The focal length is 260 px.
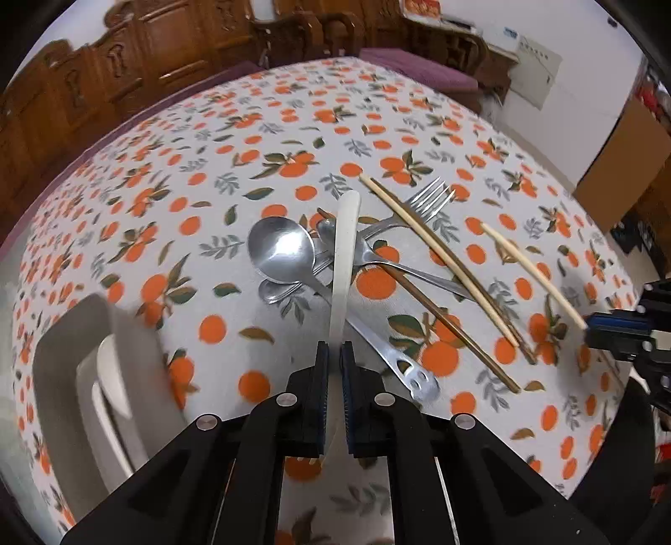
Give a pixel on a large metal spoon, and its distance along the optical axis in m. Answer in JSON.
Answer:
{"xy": [281, 247], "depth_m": 0.159}

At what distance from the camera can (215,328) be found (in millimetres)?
161

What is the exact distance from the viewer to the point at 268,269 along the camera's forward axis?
0.536 ft

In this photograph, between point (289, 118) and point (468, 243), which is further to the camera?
point (289, 118)

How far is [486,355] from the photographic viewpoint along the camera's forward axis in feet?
0.49

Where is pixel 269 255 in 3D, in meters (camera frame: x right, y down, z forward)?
(-0.042, -0.019, 0.159)

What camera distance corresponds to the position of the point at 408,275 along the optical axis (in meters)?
0.18

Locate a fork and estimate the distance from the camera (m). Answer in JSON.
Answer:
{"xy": [428, 197], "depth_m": 0.216}

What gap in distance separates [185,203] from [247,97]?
0.26 m

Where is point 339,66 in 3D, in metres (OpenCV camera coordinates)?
(0.010, -0.479, 0.412)

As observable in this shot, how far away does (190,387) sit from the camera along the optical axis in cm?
14.2

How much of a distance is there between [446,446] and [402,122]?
0.35 metres

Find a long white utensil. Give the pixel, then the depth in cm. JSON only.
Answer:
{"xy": [345, 252], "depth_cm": 13.2}

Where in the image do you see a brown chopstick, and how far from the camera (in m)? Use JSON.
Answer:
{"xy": [453, 327], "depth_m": 0.161}

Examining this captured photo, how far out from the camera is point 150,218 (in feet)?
0.68

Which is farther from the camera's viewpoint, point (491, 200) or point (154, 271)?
point (491, 200)

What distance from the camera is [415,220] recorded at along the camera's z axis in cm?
19.6

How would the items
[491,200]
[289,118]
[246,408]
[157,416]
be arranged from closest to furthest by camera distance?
[157,416]
[246,408]
[491,200]
[289,118]

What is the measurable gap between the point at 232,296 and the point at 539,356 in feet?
0.79

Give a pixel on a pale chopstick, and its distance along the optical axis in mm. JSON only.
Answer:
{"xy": [445, 253], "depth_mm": 183}

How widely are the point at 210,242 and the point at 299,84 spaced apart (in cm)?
35.2

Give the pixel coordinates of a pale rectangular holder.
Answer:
[63, 361]

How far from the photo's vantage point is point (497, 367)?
0.15 metres
